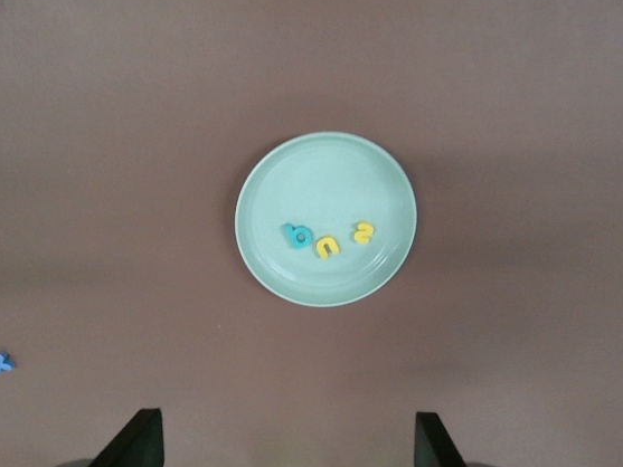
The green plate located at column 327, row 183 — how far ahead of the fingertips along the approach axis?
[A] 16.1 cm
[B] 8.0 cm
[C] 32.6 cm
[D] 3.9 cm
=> [C]
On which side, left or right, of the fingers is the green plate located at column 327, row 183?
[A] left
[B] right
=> [B]
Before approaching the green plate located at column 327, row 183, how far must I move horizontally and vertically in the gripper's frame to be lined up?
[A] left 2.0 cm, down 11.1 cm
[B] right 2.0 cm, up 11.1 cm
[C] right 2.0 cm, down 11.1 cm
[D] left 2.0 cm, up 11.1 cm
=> [B]
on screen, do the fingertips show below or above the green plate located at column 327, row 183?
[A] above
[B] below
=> [B]
